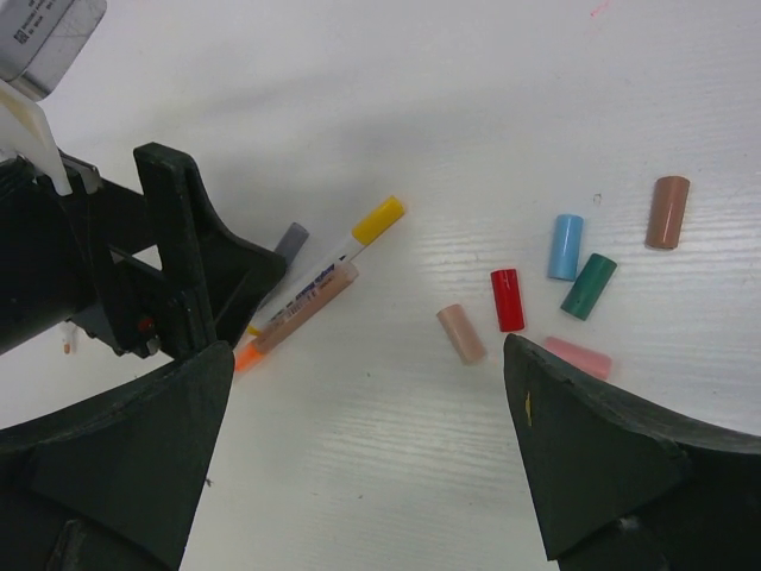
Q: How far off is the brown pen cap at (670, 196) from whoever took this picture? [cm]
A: 20.1 centimeters
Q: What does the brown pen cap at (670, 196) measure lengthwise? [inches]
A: 1.2 inches
